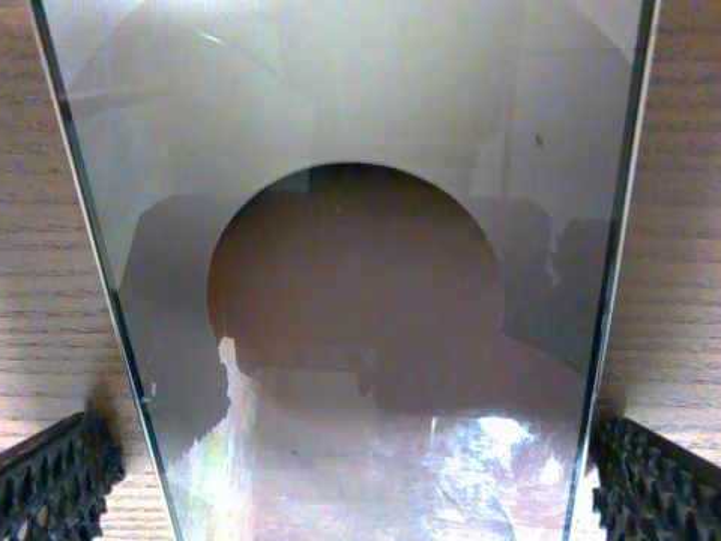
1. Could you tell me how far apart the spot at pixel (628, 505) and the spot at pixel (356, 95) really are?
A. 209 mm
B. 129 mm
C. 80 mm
C.
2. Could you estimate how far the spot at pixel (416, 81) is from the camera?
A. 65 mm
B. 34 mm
A.
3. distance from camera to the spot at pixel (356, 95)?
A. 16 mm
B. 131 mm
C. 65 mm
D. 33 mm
C.
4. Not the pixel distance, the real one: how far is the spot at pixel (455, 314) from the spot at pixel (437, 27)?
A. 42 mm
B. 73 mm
A.
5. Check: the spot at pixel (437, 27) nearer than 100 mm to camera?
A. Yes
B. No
A.
